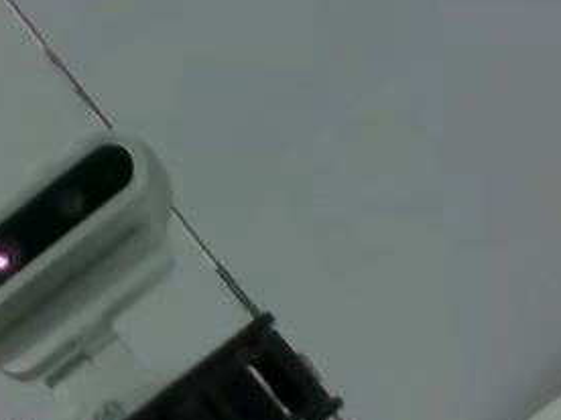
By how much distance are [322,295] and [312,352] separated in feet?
0.123

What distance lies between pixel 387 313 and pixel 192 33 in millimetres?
218

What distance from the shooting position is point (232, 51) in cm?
74.1

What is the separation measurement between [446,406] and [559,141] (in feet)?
0.611

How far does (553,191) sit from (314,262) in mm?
162

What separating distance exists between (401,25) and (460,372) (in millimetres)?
228

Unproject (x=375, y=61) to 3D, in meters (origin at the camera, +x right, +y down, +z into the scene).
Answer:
(0.057, -0.090, 0.763)

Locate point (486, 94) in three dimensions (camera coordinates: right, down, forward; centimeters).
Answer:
(12.8, -7.2, 78.3)

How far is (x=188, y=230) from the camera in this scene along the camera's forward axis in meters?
0.750

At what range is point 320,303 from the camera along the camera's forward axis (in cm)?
78.0

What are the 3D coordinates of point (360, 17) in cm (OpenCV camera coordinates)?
(4.8, -11.6, 75.6)

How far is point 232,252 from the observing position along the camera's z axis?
761 millimetres

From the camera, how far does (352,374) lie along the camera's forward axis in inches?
31.24

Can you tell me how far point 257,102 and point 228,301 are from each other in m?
0.125

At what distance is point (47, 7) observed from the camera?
0.711m

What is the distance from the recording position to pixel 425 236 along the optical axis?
2.591ft

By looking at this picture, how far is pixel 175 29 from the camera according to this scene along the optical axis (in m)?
0.730

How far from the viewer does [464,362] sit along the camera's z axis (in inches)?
31.90
